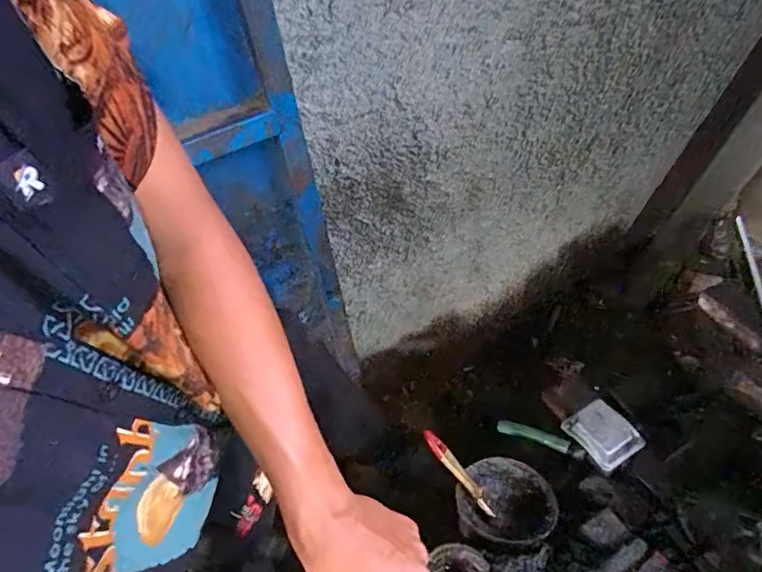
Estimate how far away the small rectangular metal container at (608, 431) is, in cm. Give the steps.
Edge pixels: (579, 410), (627, 460)
Actual size parallel to the image plane ≈ 9.6 cm
Size in pixels = √((627 − 579)² + (460 − 410)²) = 69 px
Focal length ≈ 510 px
Depth = focal length × actual size / size in pixels = 510 × 9.6 / 69 = 71.0 cm
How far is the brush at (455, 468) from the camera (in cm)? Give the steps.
Edge pixels: (423, 430), (495, 517)
Actual size parallel to the image plane ≈ 15.3 cm
Size in pixels = √((495 − 423)² + (517 − 430)²) = 113 px
Depth = focal length × actual size / size in pixels = 510 × 15.3 / 113 = 69.1 cm
